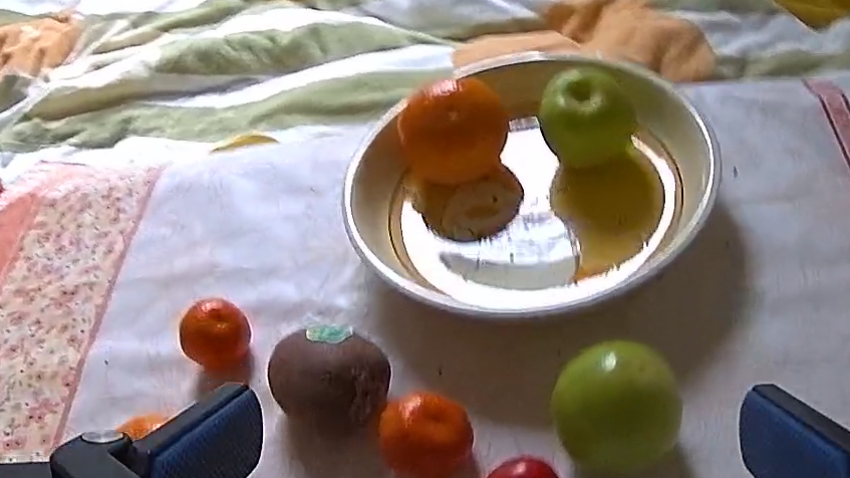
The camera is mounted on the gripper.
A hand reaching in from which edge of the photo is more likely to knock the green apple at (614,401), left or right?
right
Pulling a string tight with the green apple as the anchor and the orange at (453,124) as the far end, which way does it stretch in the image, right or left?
left
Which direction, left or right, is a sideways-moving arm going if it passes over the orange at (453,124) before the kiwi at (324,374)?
left
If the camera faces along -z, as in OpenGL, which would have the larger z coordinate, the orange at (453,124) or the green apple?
the green apple
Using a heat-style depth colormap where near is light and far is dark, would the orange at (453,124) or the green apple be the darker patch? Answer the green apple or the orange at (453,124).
the orange
